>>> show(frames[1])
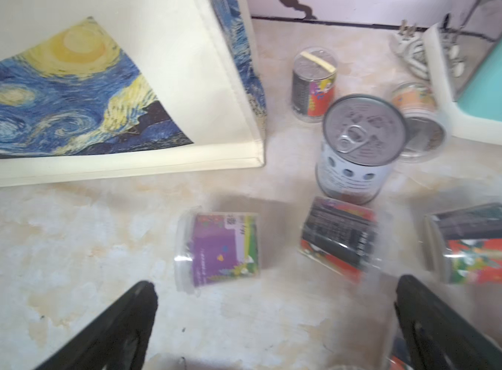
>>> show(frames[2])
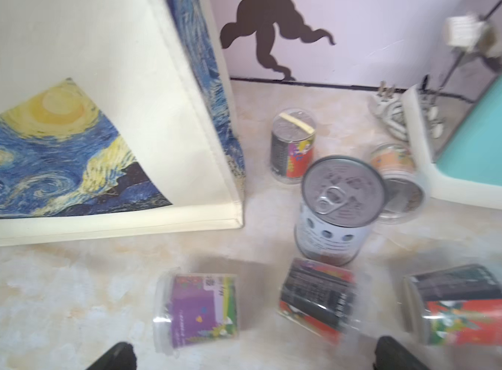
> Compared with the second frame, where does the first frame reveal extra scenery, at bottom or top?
bottom
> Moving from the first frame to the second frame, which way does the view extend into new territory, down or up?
up
